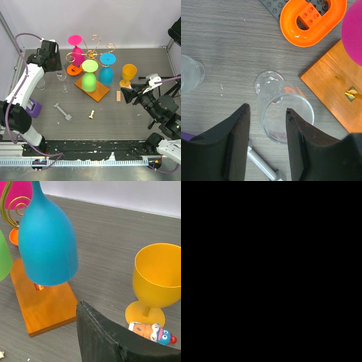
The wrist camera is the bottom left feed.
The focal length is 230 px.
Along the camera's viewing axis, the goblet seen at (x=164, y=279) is 16.5in out.
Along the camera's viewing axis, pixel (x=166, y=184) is 25.8in out.
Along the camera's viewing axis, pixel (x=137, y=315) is 19.0in out.
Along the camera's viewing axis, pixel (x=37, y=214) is 10.0in out.
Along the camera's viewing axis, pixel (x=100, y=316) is 4.5in out.
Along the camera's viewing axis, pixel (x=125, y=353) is 2.6in out.
